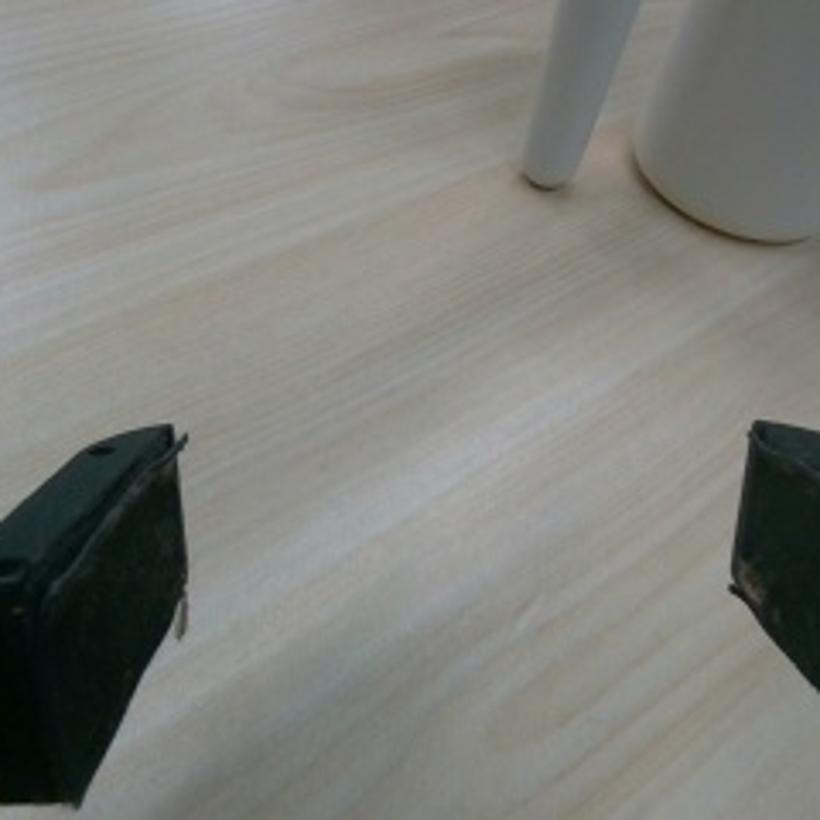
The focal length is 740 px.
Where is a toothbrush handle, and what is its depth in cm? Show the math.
Position in the image: (575, 87)
Edges: (544, 78), (601, 99)
Apparent size = √((601 − 544)² + (99 − 78)²) = 61 px
Real size ≈ 1.7 cm
Depth = focal length × real size / apparent size = 740 × 1.7 / 61 = 20.6 cm
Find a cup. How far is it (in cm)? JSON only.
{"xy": [808, 104], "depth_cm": 18.9}
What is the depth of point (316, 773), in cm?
12.5
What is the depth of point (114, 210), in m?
0.199
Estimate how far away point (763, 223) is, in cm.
21.7
